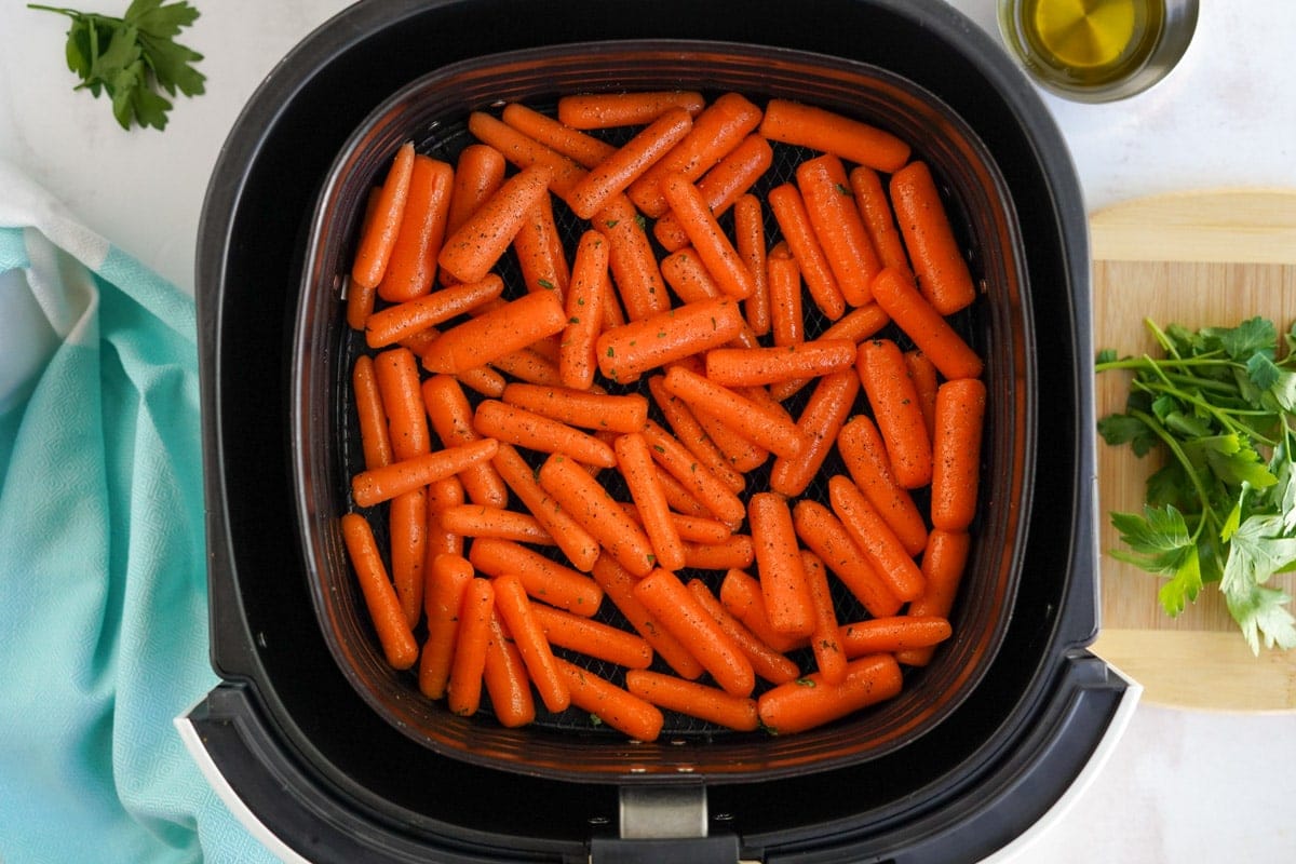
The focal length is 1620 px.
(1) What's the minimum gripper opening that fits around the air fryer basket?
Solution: About 22.5 cm across.
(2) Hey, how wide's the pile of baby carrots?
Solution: I'd put it at 19.6 cm.
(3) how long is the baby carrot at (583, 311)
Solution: Somewhere around 5.0 cm.
